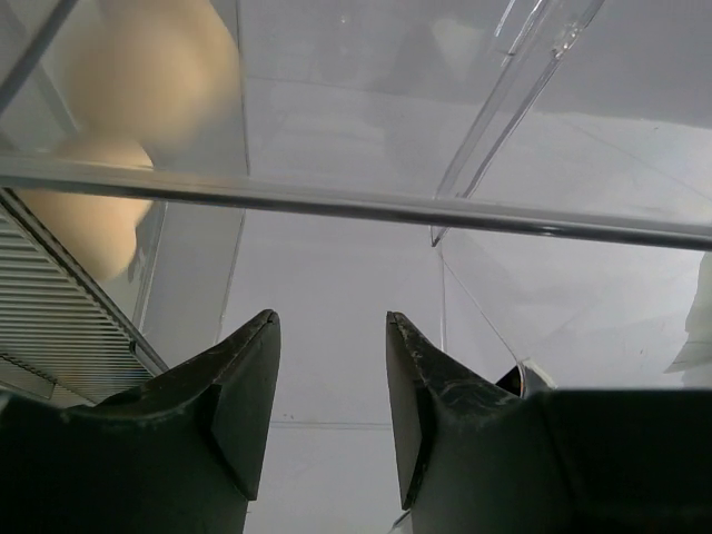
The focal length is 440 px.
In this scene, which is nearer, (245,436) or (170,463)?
(170,463)

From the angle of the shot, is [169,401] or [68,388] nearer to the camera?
[169,401]

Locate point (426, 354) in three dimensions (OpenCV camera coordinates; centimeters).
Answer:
(1.8, 1.9, 10.0)

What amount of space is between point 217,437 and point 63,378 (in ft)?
0.454

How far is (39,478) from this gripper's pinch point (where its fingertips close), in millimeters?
114

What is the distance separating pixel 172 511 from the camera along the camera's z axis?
64 mm

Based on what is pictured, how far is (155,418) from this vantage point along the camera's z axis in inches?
2.12

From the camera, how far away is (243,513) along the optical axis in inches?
3.76

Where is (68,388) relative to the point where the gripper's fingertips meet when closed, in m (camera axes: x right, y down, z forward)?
(-0.118, 0.035, 0.042)

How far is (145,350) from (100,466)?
0.102 m

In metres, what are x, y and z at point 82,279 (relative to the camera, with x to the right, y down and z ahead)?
(-0.063, 0.002, 0.103)

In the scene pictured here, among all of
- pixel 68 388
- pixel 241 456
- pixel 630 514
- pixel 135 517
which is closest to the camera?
pixel 630 514

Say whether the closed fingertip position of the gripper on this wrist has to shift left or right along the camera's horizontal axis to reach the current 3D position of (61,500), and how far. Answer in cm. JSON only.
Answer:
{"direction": "left", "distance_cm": 2.2}

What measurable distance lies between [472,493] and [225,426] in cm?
4.9

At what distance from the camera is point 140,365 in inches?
6.04

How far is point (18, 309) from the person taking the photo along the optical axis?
0.117 m

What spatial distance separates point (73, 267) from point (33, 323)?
0.040 metres

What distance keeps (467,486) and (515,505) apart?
0.015m

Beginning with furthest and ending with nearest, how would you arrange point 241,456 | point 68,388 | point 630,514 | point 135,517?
point 68,388 > point 241,456 > point 135,517 > point 630,514

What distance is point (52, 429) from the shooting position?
1.56 inches

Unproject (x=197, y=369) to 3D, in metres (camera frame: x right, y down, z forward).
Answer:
(-0.032, 0.021, 0.092)

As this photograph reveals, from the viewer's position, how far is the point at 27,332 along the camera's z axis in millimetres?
131

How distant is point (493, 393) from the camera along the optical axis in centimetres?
7.7

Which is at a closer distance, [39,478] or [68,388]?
[39,478]

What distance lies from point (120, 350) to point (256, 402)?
0.209ft

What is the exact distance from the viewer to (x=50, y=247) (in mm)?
89

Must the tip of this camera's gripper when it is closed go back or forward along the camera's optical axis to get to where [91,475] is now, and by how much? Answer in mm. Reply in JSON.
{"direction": "back", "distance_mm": 104}
